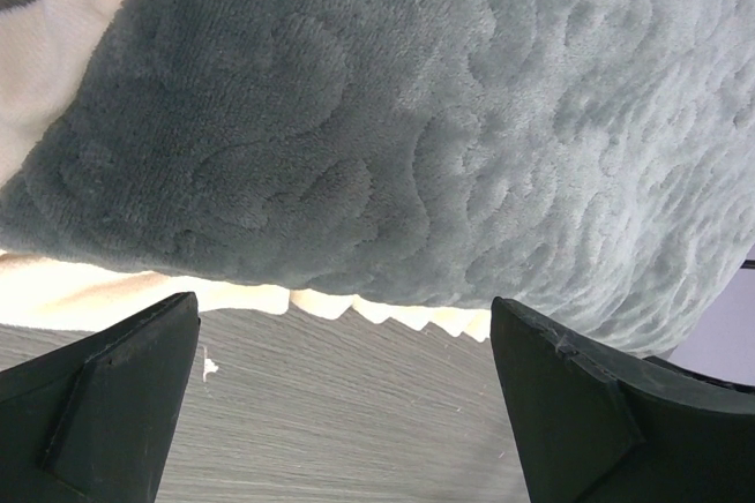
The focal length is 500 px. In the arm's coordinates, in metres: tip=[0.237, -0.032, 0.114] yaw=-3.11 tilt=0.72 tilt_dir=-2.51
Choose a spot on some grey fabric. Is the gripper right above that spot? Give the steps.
Grey fabric: pixel (434, 134)
Where the gripper would land: (306, 272)
Error right in the picture ≈ 0.034 m
Error up in the picture ≈ 0.045 m
Picture right, in the arm's axes = (cos(yaw), sin(yaw)) = (cos(-3.11), sin(-3.11)) = (-1.000, -0.032)
Picture up, in the arm's axes = (-sin(yaw), cos(yaw)) = (0.032, -1.000)
Move = error right * picture right + error up * picture up = 0.034 * (-1.000, -0.032) + 0.045 * (0.032, -1.000) = (-0.033, -0.046) m
Goal = tip + move = (0.237, -0.032) + (-0.033, -0.046) = (0.204, -0.078) m
Distance to move = sqrt((-0.033)^2 + (-0.046)^2) = 0.057 m
Lined up (within 0.02 m)? 0.057 >= 0.02, so no
